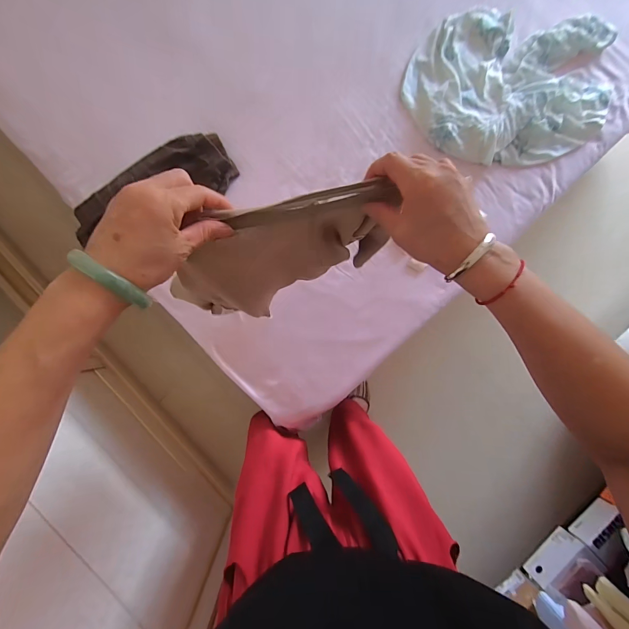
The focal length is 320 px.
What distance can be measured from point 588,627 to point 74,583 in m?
1.098

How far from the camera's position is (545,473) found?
1.126 meters

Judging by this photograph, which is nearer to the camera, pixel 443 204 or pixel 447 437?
pixel 443 204

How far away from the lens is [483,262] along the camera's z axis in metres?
0.268

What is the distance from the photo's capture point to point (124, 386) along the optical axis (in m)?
1.177

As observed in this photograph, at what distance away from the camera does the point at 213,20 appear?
0.875 metres

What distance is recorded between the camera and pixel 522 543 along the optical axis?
3.728ft

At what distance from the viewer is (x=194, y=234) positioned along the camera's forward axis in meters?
0.291

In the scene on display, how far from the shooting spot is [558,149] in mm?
847

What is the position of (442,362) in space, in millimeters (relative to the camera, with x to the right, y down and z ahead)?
(540, 203, 1354)

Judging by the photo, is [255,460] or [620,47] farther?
[620,47]

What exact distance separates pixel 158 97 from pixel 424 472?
1.619 m

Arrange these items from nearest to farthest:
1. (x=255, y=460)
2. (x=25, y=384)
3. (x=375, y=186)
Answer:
1. (x=25, y=384)
2. (x=375, y=186)
3. (x=255, y=460)

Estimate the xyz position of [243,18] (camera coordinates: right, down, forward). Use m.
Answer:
(-0.191, -0.803, 0.885)

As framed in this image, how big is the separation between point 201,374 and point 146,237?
1.199m

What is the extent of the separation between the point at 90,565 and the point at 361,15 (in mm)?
1384

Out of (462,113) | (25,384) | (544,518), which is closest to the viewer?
(25,384)

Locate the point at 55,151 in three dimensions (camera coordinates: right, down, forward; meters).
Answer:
(-0.662, -0.417, 0.841)

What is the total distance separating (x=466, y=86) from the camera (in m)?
0.860

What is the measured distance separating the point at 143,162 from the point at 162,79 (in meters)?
0.241

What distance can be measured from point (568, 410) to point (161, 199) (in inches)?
15.26

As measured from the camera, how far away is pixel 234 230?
32.5 centimetres

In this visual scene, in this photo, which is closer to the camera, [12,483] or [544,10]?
[12,483]
